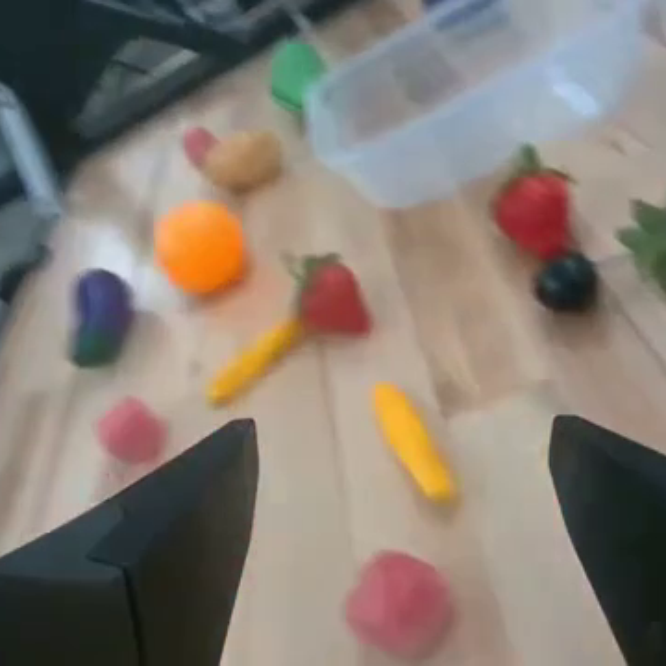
- How wide is the tan potato where the fingers would close on it? (in cm) Tell me briefly.
- The true width of the tan potato is 3.8 centimetres.
- What is the maximum extent of the tan potato? (in cm) Answer in a sentence.
- The estimate for the length of the tan potato is 5.7 centimetres.
- Looking at this photo, is the pink ball at pixel (x=402, y=600) or the tan potato farther from where the picture was taken? Answer in a sentence.
- Measured from the camera, the farther of the pink ball at pixel (x=402, y=600) and the tan potato is the tan potato.
- Find the distance between the tan potato at pixel (x=241, y=165) and the pink ball at pixel (x=402, y=600). (in cm) Answer in a sentence.
- Going straight from the tan potato at pixel (x=241, y=165) to the pink ball at pixel (x=402, y=600) covers 33.2 centimetres.
